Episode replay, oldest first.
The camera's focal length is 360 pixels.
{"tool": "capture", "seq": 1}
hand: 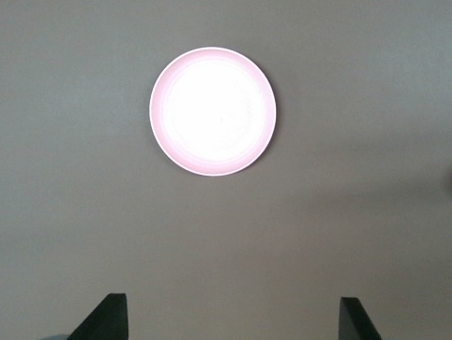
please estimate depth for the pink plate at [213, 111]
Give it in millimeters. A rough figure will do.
586

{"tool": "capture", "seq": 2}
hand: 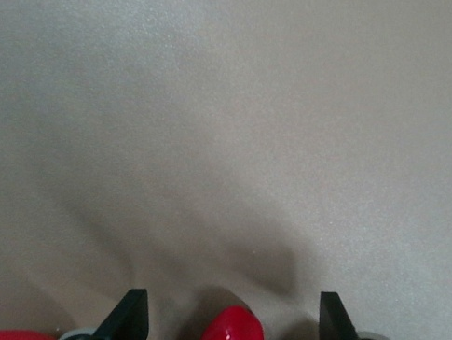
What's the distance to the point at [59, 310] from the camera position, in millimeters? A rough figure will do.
165

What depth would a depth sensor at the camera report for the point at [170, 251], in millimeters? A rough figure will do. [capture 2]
163

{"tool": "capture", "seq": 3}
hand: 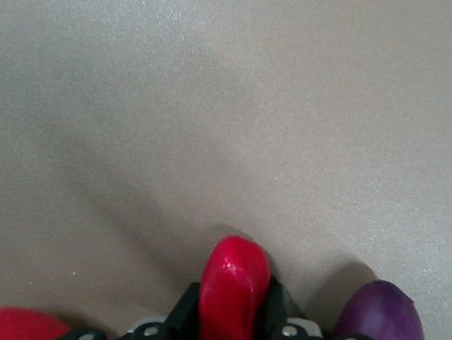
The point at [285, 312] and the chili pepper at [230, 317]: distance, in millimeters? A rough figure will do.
21

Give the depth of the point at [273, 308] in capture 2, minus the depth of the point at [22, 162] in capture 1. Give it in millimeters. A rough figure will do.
-466

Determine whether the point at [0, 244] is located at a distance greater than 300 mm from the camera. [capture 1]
yes

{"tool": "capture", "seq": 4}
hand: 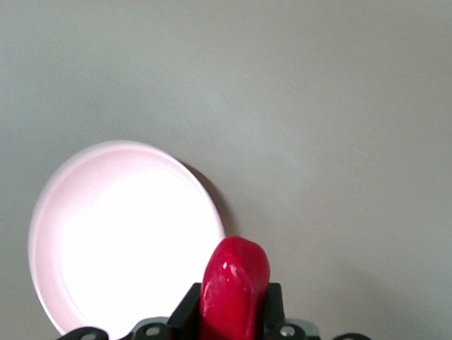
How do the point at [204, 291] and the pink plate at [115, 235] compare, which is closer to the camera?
point at [204, 291]

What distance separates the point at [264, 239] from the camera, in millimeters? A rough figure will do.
318

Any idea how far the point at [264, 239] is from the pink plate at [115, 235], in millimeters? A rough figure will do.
144

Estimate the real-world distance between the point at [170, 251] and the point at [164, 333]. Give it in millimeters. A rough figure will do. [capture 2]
38

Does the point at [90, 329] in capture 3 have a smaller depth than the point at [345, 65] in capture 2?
yes

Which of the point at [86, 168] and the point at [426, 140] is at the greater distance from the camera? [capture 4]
point at [86, 168]

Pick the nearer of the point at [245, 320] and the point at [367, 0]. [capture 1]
point at [367, 0]

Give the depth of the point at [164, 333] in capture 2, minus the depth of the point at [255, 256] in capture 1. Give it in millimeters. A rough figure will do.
-456

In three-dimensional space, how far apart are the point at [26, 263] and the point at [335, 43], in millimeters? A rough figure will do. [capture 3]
157

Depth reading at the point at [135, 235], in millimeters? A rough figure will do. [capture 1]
632

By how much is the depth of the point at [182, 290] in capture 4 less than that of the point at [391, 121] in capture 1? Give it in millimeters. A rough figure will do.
245

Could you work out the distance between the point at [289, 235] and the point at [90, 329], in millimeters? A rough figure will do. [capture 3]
81

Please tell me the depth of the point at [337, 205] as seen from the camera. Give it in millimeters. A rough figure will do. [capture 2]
162

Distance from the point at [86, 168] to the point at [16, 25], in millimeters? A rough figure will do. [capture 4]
200

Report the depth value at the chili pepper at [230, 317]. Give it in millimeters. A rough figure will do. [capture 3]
127

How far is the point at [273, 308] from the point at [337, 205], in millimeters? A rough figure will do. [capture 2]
56

